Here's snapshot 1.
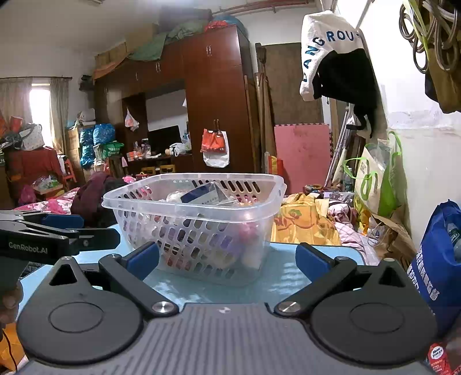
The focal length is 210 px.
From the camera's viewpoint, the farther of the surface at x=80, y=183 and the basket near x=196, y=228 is the surface at x=80, y=183.
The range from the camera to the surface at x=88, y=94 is 3.1 meters.
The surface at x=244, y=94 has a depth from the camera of 2.2 meters.
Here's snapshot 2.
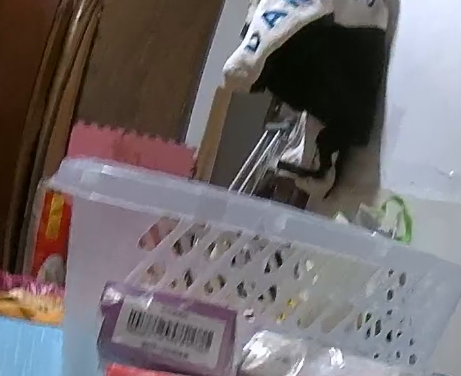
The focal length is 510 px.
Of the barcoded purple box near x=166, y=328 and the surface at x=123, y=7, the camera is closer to the barcoded purple box near x=166, y=328.
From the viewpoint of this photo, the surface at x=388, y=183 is 1.3 meters away.
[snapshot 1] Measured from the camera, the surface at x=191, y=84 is 2.4 meters away.
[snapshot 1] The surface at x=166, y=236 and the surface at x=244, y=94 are 2.3 meters apart.
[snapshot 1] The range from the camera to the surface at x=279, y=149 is 2.7 meters.
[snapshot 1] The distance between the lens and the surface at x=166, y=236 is 0.3 meters.
